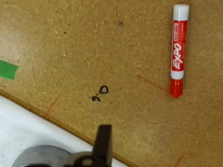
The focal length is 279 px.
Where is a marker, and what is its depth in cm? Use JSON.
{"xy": [178, 51], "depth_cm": 35.4}
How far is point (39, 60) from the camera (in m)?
0.37
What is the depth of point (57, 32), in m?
0.35
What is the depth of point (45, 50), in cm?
36.0
